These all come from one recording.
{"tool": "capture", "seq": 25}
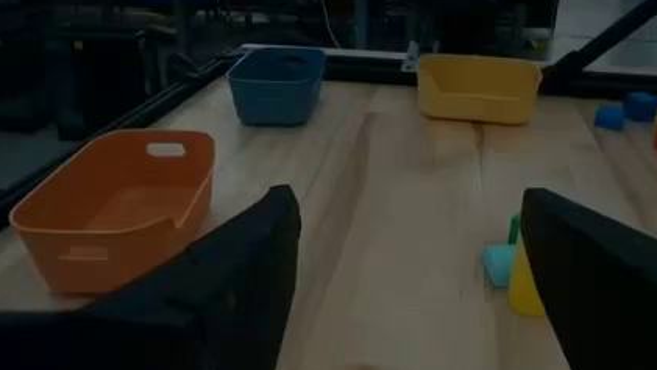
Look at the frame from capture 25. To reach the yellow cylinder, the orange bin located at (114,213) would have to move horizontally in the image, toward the right.
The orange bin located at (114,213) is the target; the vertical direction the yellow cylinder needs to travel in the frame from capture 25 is up.
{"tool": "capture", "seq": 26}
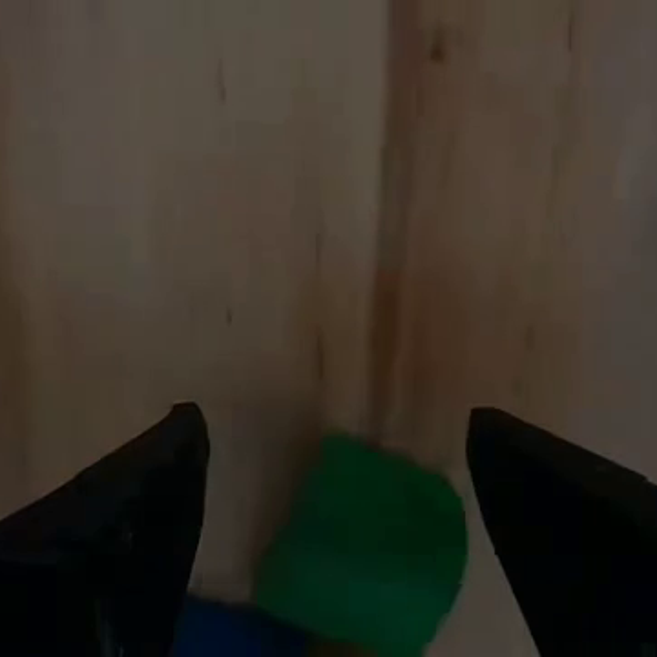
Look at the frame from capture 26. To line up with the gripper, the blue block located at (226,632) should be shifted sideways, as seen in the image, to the right.
